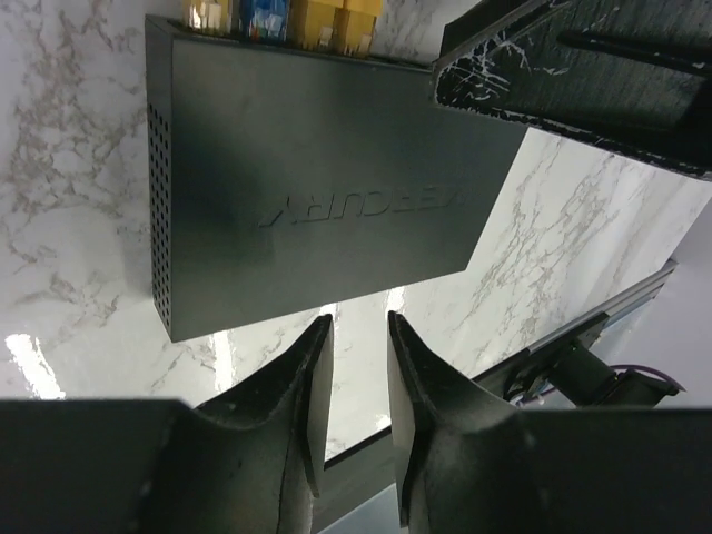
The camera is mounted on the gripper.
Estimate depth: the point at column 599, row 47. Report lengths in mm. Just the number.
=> 109
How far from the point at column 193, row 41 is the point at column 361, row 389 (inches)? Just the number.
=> 10.0
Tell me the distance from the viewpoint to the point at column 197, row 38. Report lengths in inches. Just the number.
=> 4.1
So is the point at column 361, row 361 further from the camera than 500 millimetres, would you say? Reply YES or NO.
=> NO.
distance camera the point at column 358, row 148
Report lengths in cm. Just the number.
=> 15.1
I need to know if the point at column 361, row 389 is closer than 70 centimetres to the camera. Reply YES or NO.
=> YES.
